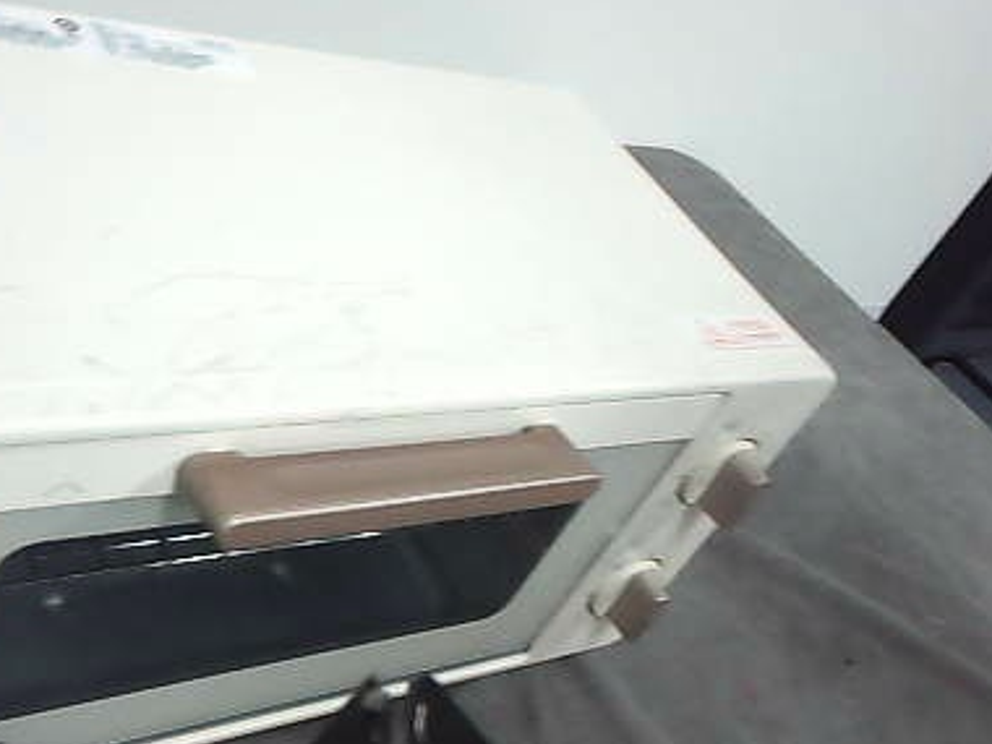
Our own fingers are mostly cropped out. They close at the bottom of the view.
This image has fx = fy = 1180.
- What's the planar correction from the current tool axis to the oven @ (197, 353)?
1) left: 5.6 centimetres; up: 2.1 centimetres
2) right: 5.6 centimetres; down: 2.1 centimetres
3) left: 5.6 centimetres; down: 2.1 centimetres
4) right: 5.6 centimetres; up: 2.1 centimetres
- 3)
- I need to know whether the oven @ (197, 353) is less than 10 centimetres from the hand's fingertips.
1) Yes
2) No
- 2)
